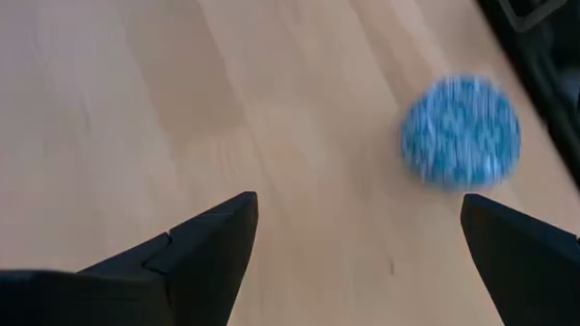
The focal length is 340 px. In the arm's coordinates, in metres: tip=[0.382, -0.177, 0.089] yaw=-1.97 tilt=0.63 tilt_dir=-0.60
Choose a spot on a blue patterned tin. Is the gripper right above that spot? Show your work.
Blue patterned tin: pixel (460, 132)
Spot straight below the gripper: (323, 222)
Gap right in the picture ≈ 0.066 m
Gap up in the picture ≈ 0.043 m
Picture right, in the arm's axes = (cos(yaw), sin(yaw)) = (cos(-1.97), sin(-1.97)) = (-0.389, -0.921)
Picture up, in the arm's axes = (-sin(yaw), cos(yaw)) = (0.921, -0.389)
Move = gap right * picture right + gap up * picture up = 0.066 * (-0.389, -0.921) + 0.043 * (0.921, -0.389) = (0.014, -0.078) m
New position = tip + move = (0.382, -0.177) + (0.014, -0.078) = (0.396, -0.255) m
Distance to move = sqrt(0.014^2 + (-0.078)^2) = 0.079 m
Lined up (within 0.02 m)? 0.079 >= 0.02, so no
